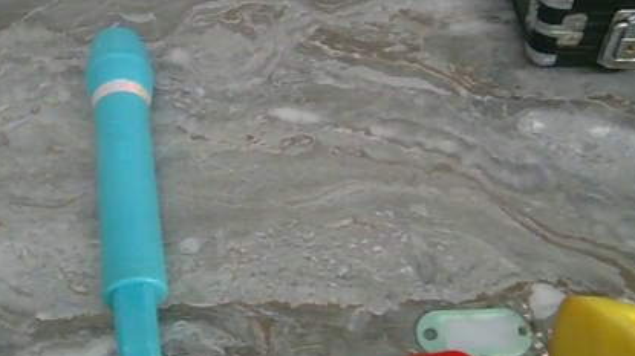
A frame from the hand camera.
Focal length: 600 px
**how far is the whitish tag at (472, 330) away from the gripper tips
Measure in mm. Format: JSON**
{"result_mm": 219}

